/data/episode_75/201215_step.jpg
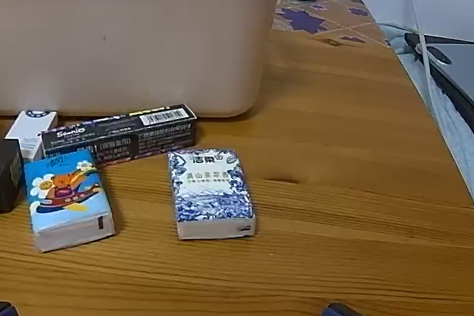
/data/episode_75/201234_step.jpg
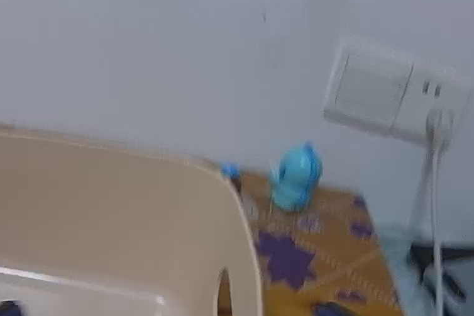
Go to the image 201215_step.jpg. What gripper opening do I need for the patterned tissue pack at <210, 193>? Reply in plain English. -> It's about 1.9 inches across.
